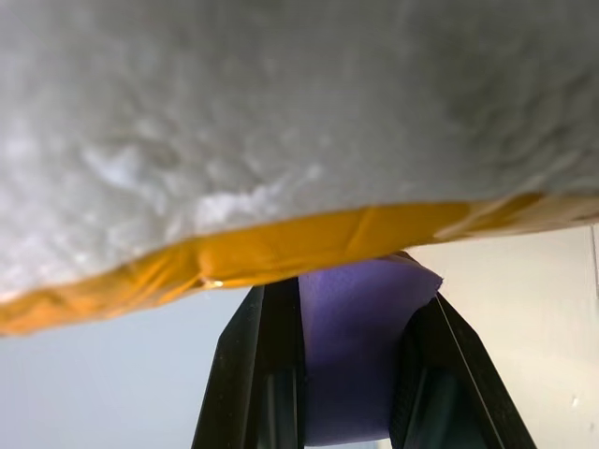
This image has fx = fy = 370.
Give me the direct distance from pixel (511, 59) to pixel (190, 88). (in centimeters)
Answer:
About 4.4 cm.
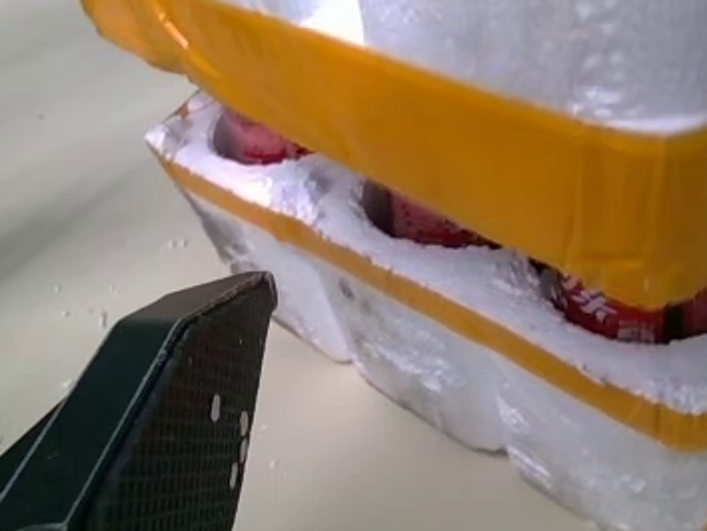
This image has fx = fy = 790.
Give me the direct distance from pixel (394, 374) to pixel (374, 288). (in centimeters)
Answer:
About 5.3 cm.
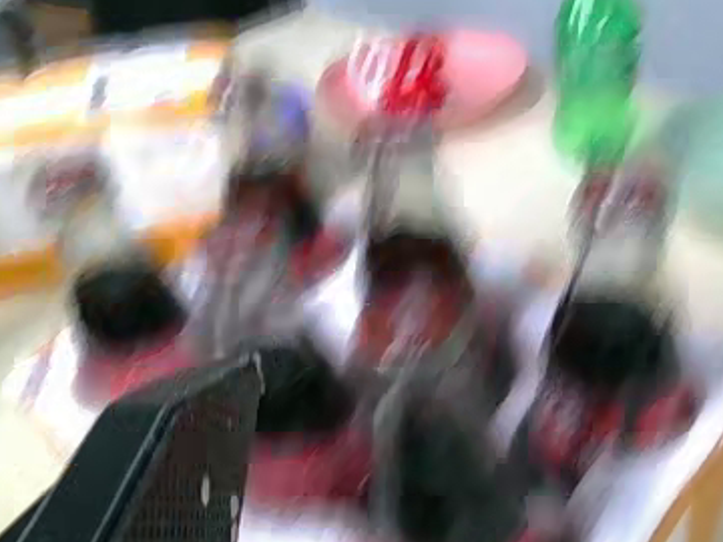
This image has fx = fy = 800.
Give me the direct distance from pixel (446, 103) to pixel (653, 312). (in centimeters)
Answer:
About 48.6 cm.
